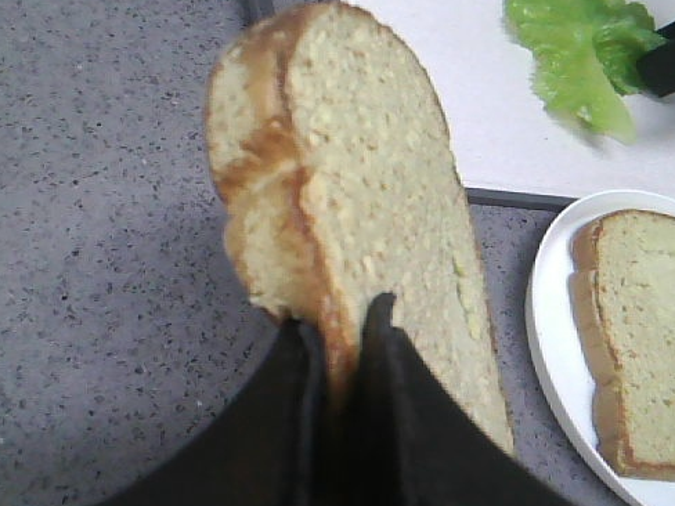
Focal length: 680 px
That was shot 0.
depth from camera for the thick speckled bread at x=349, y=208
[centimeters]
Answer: The depth is 12.7cm.
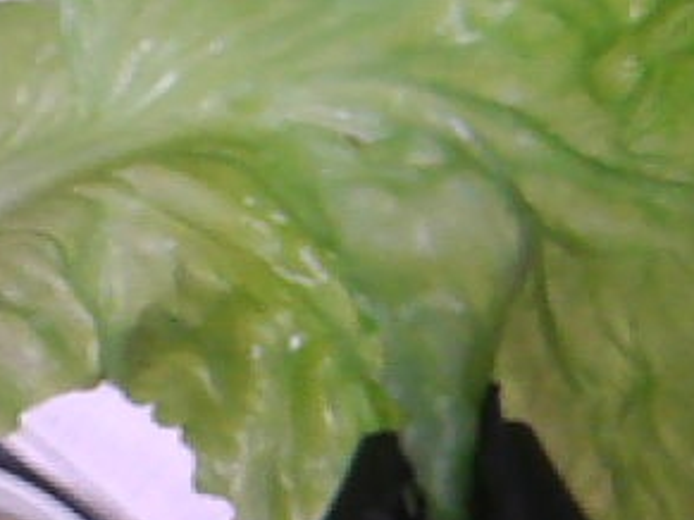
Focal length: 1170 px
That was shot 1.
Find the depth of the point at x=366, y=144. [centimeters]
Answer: 12.1cm from the camera.
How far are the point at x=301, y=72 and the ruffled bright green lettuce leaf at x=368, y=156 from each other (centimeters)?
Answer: About 1.4cm.
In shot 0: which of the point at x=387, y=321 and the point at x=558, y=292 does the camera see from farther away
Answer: the point at x=558, y=292
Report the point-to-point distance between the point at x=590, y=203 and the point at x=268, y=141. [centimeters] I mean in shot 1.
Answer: About 3.5cm, straight-line.
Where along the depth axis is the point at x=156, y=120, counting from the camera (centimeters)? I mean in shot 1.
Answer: I'd say 12.8cm.
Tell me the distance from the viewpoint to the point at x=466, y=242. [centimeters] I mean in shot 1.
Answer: The depth is 11.4cm.
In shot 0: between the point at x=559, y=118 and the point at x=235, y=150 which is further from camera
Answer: The point at x=559, y=118 is more distant.
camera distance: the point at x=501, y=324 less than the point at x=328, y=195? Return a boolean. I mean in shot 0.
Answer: false
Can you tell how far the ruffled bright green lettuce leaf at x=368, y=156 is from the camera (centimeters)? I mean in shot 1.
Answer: Maybe 11.9cm.
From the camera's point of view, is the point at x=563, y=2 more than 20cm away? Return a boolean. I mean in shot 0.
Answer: true
